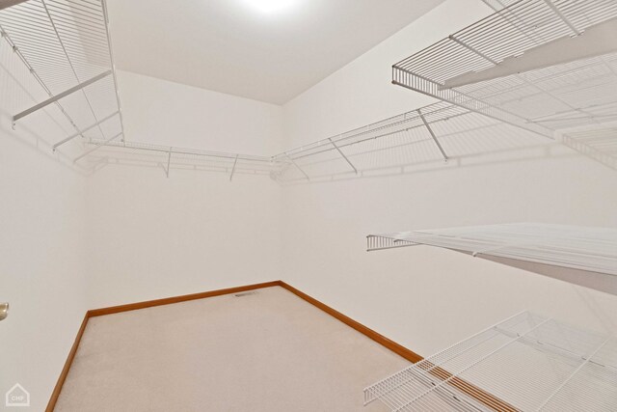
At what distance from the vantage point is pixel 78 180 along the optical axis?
7.30 ft

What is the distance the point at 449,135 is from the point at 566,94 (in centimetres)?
80

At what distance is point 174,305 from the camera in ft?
9.42

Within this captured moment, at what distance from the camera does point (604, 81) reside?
2.62 ft

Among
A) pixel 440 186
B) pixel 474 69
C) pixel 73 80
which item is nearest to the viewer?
pixel 474 69

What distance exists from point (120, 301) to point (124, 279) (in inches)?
8.4

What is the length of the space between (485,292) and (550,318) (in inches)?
13.5

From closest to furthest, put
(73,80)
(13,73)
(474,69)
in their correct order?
1. (474,69)
2. (13,73)
3. (73,80)

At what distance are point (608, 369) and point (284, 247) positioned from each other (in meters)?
2.95

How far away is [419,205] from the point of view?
1.87 meters

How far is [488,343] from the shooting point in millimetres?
1349

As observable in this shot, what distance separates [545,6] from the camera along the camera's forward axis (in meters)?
0.60

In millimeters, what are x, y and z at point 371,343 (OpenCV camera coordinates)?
(491, 1065, 2139)

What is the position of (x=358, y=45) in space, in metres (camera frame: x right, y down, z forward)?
(0.40, -1.30, 2.23)

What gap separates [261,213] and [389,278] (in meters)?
1.94

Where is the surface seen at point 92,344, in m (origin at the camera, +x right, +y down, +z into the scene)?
(-1.62, 1.04, 2.06)

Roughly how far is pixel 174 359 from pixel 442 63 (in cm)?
226

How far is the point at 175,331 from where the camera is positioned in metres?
2.30

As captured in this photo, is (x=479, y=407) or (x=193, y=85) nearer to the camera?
(x=479, y=407)

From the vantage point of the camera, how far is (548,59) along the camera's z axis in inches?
24.5

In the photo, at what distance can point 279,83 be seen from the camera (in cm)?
297

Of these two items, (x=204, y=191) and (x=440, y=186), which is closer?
(x=440, y=186)

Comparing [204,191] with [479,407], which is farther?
[204,191]
